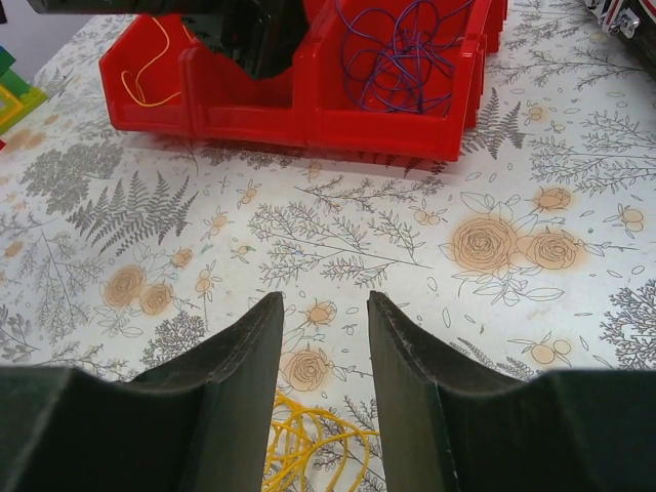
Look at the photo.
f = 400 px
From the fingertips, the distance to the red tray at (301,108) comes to 21 cm.
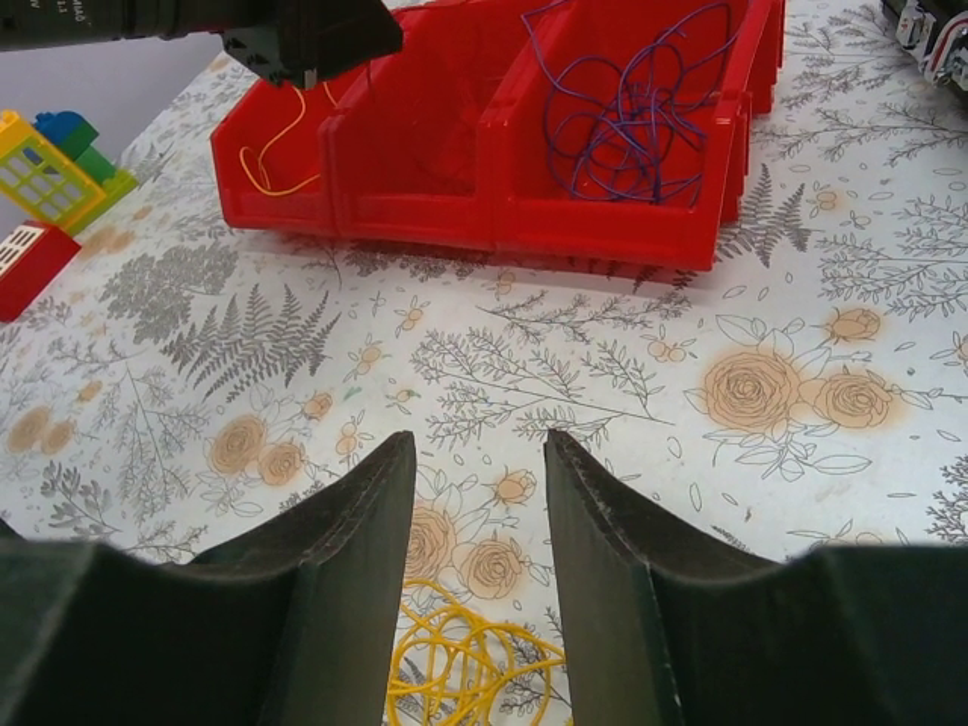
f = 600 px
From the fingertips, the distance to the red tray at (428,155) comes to 34 cm.
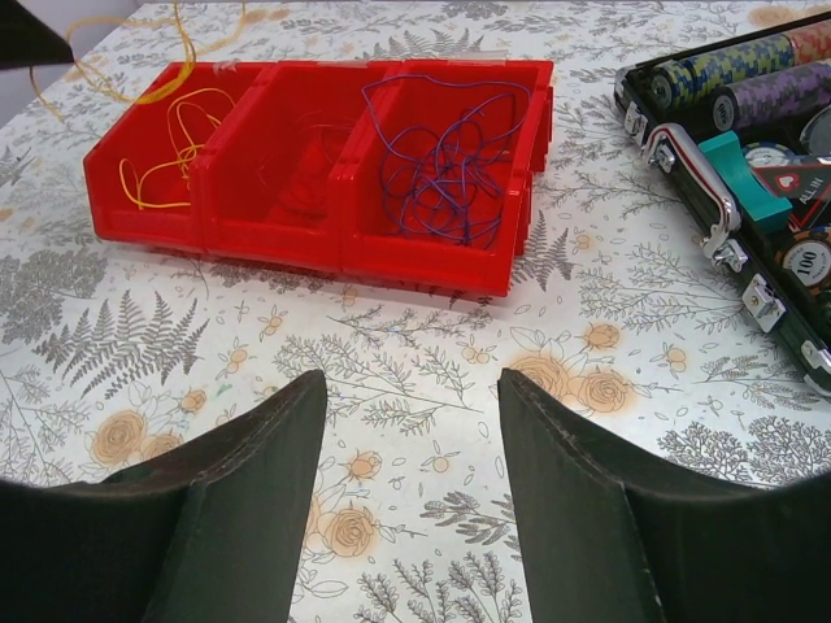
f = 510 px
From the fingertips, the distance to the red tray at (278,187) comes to 35 cm.
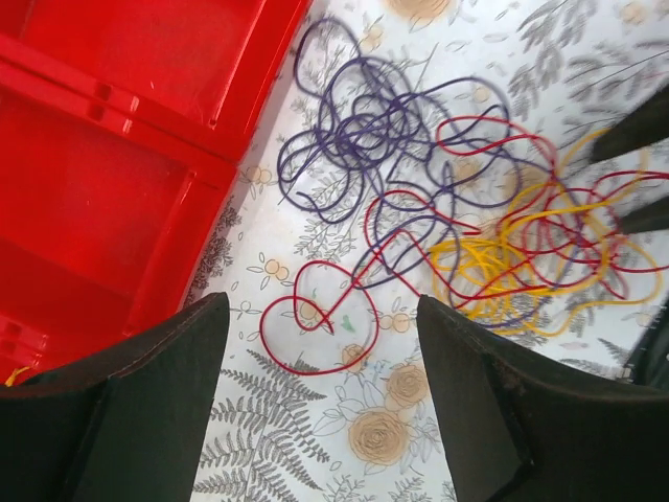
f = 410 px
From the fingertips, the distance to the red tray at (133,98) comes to 13 cm.
